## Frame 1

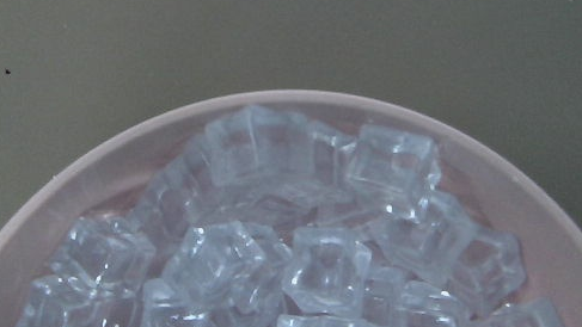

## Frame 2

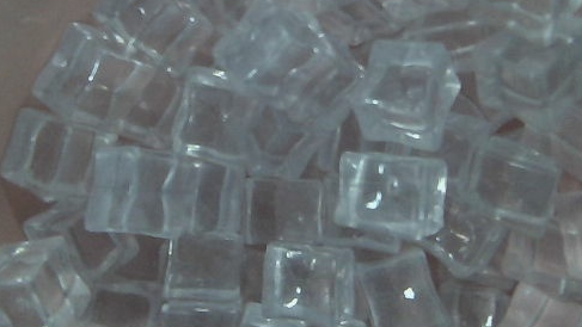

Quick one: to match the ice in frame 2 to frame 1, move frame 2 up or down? down
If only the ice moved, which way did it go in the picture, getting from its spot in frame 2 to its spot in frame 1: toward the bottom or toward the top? toward the bottom
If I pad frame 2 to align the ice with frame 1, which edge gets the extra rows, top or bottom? top
